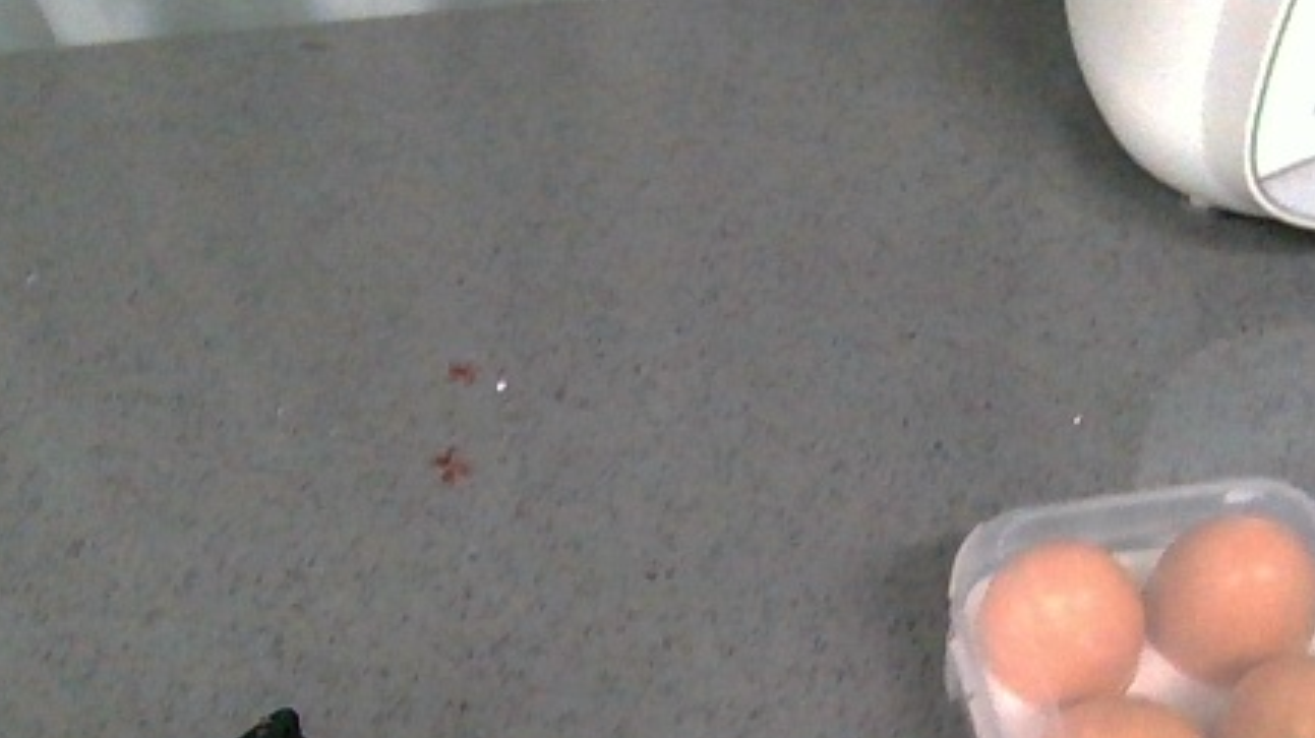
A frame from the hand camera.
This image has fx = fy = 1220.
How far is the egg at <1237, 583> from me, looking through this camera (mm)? Around 303 millimeters
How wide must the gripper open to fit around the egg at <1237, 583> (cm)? Around 4.4 centimeters
